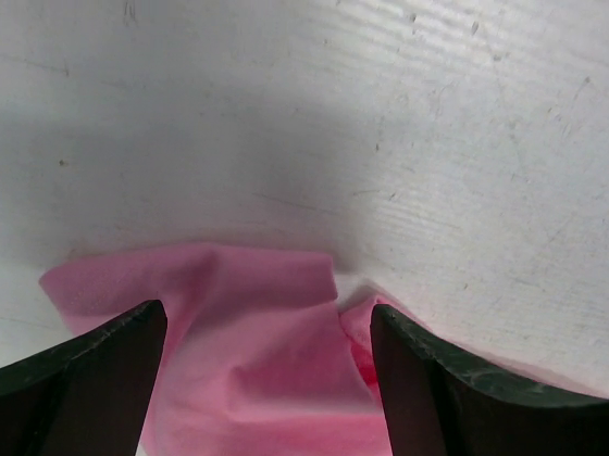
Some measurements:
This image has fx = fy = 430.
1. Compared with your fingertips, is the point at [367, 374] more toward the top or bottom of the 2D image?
bottom
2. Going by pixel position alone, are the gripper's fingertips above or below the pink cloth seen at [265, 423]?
above
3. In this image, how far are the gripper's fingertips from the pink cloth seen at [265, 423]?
5.7 centimetres
